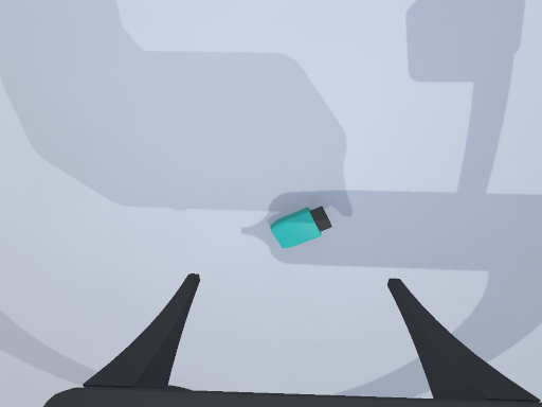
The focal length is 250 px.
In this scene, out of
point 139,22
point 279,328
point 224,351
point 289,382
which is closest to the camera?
point 139,22

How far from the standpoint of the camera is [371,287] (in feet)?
0.665

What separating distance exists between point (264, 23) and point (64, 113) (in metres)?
0.126

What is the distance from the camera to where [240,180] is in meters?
0.160

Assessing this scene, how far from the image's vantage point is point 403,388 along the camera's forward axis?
0.279 meters

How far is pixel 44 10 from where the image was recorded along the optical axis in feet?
0.393

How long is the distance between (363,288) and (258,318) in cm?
9.9

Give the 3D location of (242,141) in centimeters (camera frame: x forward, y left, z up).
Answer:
(14.7, 1.7, 3.7)

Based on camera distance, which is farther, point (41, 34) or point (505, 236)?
point (505, 236)

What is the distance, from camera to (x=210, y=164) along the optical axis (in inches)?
6.13

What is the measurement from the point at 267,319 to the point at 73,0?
0.251 meters

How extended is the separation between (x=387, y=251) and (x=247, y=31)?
0.552ft

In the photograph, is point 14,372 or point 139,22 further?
point 14,372

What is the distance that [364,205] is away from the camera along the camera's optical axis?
0.165 meters

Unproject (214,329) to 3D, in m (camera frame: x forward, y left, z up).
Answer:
(0.241, 0.056, -0.123)

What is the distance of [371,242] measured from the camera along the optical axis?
18.0 centimetres

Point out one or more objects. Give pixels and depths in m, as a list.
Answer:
- plug (300, 227): 0.166 m

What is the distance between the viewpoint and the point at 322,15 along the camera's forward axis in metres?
0.116
